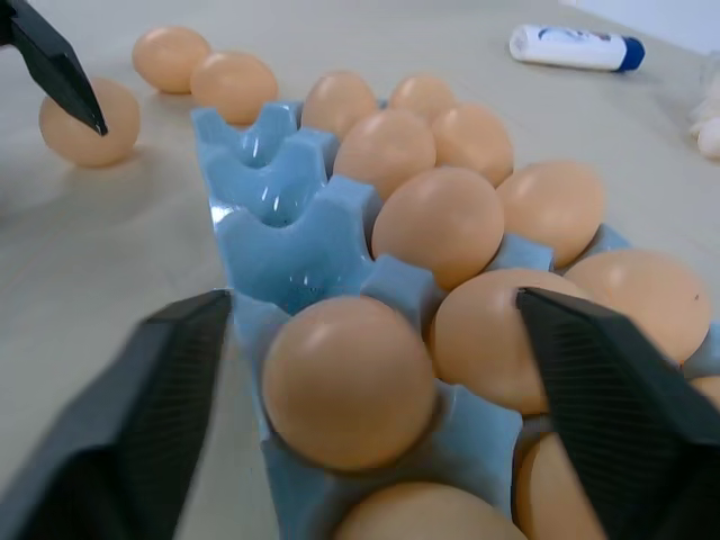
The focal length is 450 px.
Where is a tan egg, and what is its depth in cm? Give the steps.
Pixel: (439, 224)
Endpoints: (389, 198), (498, 247)
Span in pixels = sqrt((498 - 389)^2 + (247 - 198)^2) = 120 px
Actual span: about 4.1 cm
Distance = focal length * actual span / span in pixels = 450 * 4.1 / 120 = 15.4 cm
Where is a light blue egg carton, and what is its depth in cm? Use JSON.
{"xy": [278, 182], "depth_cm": 19.7}
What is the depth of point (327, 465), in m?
0.100
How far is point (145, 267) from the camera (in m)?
0.175
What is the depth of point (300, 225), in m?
0.163
